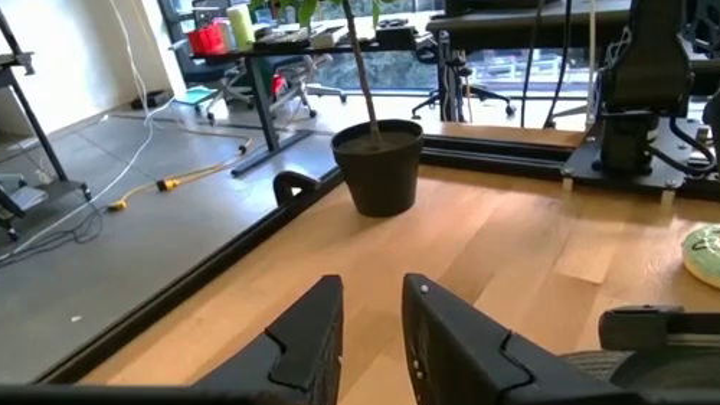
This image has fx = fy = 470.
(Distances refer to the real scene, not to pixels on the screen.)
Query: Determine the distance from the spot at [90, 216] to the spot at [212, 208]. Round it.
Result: about 0.8 m
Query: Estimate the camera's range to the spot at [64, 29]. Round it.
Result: about 4.7 m
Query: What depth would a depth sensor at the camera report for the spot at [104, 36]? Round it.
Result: about 5.1 m
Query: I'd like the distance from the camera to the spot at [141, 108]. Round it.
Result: about 5.6 m
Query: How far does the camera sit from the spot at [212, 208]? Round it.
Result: about 2.9 m
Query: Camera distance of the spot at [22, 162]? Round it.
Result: about 3.9 m
